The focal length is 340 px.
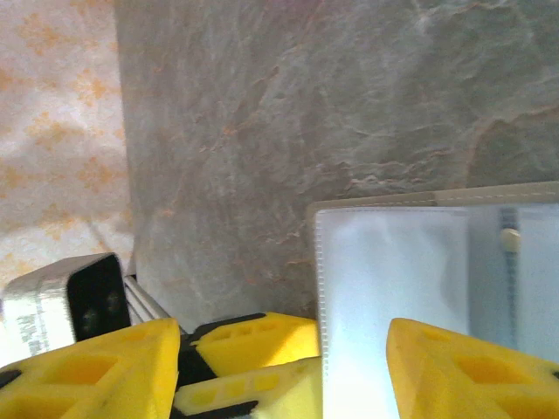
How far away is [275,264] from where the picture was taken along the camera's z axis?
19.9 cm

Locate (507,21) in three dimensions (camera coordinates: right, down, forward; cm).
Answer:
(6.1, -5.1, 9.2)

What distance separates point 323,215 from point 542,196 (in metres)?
0.086

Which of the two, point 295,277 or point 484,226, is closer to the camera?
point 484,226

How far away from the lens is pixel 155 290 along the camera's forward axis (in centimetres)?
43.7

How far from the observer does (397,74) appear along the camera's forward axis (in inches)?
4.77

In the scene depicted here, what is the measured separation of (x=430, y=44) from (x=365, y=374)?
0.119m

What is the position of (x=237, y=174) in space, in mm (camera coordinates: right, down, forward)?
(-30, -22, 226)

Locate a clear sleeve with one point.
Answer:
(393, 288)

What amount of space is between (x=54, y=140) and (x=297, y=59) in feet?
1.687

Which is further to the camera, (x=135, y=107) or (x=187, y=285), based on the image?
(x=135, y=107)

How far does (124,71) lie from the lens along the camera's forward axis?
465 mm

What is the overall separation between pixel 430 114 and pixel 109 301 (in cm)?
14.6

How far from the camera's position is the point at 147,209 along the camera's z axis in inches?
16.99

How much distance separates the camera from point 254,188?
0.210 meters

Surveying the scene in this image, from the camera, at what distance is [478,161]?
102mm

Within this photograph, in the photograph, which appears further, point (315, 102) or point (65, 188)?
point (65, 188)

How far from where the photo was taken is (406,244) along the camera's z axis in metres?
0.110
